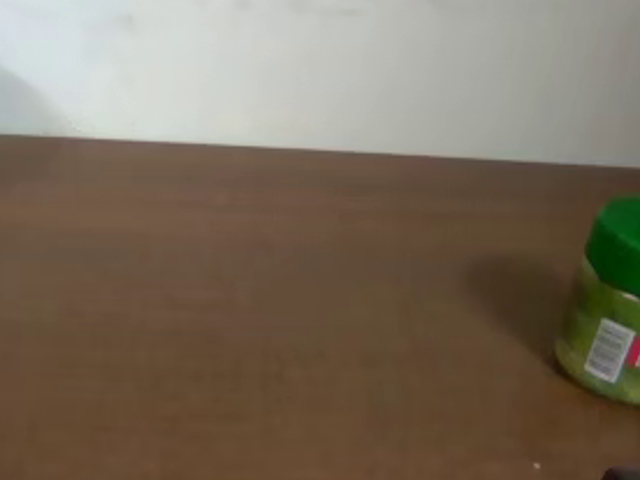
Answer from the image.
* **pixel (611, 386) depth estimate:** 39.4 cm
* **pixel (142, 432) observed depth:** 33.2 cm
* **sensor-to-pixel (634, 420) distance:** 38.8 cm
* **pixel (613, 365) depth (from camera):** 38.9 cm
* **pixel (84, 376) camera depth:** 35.9 cm
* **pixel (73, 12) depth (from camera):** 56.1 cm
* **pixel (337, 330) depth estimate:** 42.0 cm
